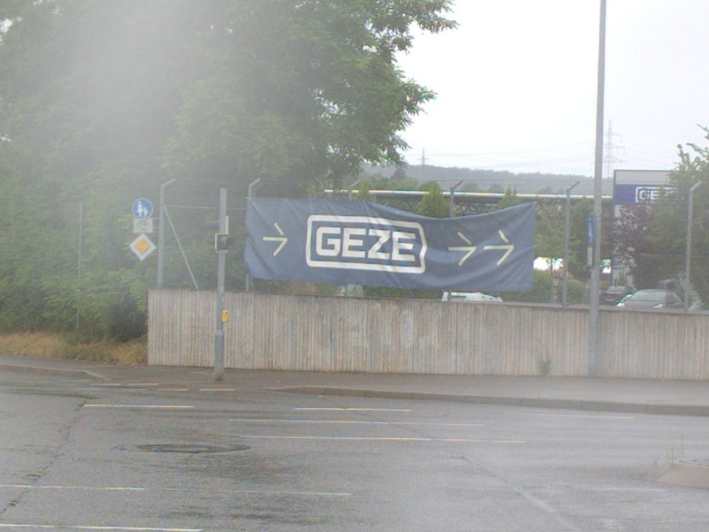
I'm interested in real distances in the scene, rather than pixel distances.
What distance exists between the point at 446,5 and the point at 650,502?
109ft

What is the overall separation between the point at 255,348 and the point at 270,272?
1.48 meters

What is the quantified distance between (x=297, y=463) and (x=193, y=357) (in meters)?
25.4

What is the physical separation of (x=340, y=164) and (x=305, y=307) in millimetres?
6816

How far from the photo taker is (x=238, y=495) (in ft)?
59.2

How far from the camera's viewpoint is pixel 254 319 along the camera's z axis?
45.5 m

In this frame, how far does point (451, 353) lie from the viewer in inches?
1654

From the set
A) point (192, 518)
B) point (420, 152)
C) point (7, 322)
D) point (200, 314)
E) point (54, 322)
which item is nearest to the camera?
point (192, 518)

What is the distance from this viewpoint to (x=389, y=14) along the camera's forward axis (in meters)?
48.3

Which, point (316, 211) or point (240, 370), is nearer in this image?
point (240, 370)

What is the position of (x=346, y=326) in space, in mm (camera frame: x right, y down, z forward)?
(-143, 1083, 43770)

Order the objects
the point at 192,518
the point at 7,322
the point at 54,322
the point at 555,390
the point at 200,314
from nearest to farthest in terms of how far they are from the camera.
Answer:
1. the point at 192,518
2. the point at 555,390
3. the point at 200,314
4. the point at 54,322
5. the point at 7,322

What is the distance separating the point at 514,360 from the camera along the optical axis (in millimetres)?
41090

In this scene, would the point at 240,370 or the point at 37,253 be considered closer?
the point at 240,370

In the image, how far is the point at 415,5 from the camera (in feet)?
164

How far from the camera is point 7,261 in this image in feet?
229

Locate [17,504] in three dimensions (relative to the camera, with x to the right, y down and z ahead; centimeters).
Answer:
(-240, 169, 1723)

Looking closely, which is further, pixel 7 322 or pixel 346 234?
pixel 7 322

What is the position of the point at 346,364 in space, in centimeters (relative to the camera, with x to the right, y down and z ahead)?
(-14, 176, 4378)

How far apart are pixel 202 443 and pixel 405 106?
25763mm

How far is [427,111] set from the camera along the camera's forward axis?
162 ft

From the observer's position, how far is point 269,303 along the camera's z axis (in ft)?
148

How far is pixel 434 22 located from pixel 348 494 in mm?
33927
